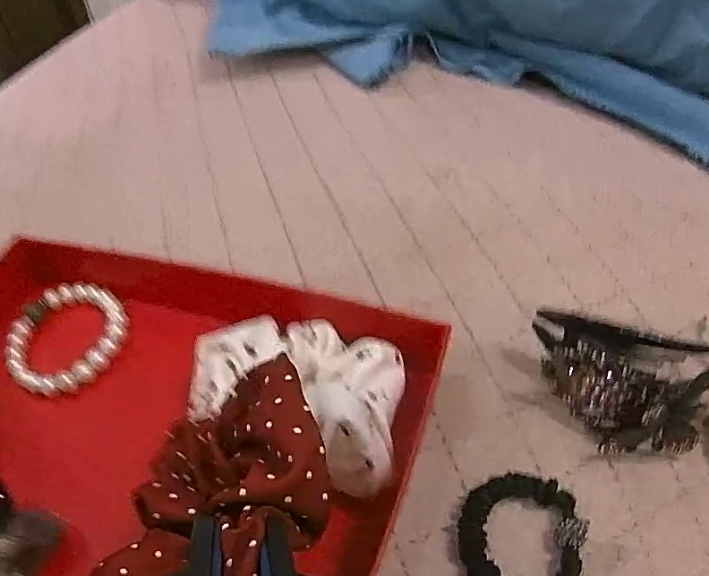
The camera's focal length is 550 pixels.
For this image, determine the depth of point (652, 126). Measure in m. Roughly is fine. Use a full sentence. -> The estimated depth of point (652, 126) from the camera is 0.40 meters.
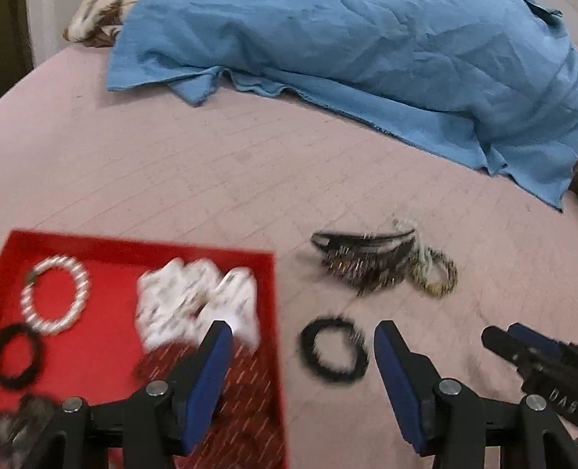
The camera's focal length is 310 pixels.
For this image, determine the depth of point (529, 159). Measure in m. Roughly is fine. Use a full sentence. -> The estimated depth of point (529, 159) from the camera is 0.49 meters.
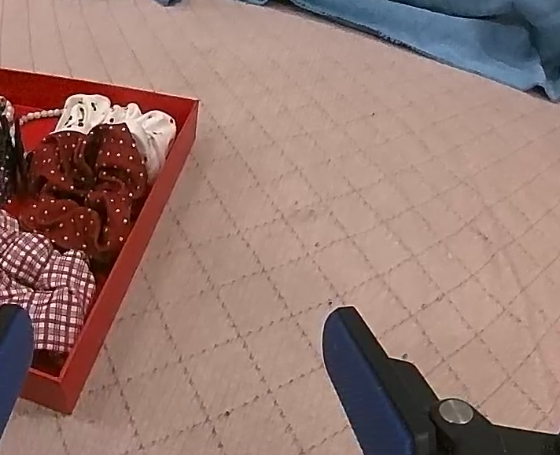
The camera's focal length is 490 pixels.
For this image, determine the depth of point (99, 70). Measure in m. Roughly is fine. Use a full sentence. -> The estimated depth of point (99, 70) from the camera is 0.41 meters.
